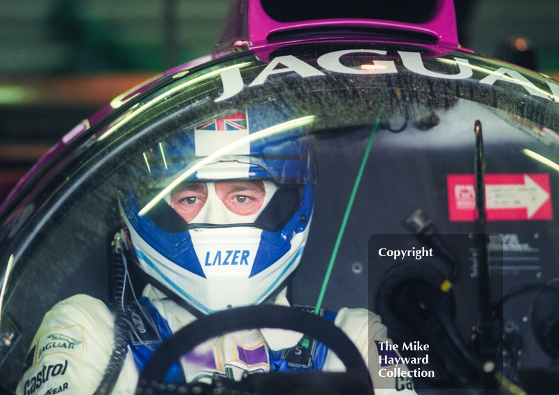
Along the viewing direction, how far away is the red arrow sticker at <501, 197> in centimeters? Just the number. 128.5
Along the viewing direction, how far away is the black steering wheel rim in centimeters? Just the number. 90.4
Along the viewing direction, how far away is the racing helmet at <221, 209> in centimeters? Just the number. 103.6
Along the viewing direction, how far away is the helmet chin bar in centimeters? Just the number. 102.6
